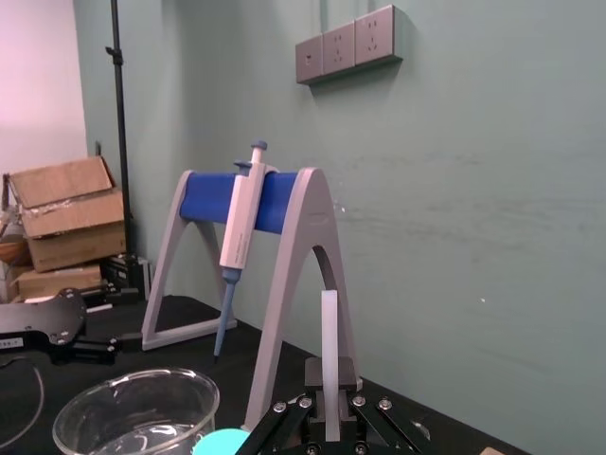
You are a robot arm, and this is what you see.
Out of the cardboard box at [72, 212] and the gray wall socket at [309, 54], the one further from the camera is the cardboard box.
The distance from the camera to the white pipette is 41.1 cm.
